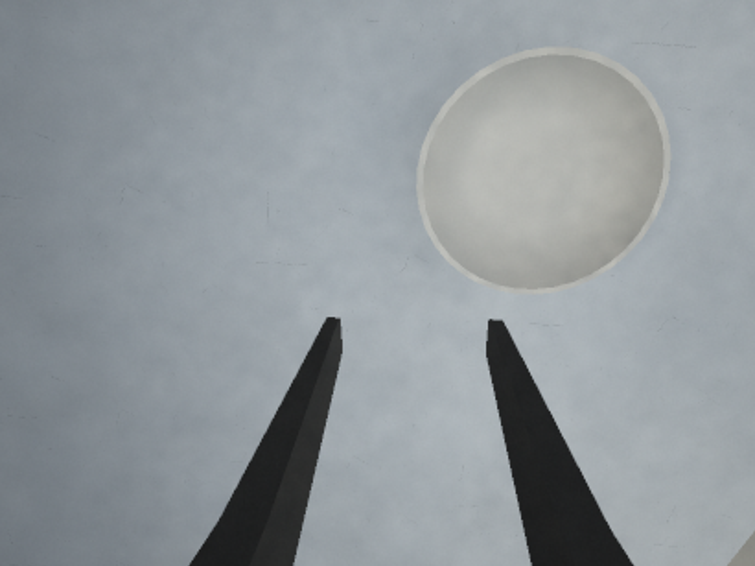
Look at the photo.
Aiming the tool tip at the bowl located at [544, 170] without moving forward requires 0.07 m to the right and 0.02 m up.
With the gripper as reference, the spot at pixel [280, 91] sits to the left.
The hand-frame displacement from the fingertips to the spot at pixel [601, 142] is 0.09 m to the right, 0.03 m up and 0.11 m forward.
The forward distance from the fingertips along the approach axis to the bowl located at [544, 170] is 0.11 m.
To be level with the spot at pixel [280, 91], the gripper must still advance 0.12 m.
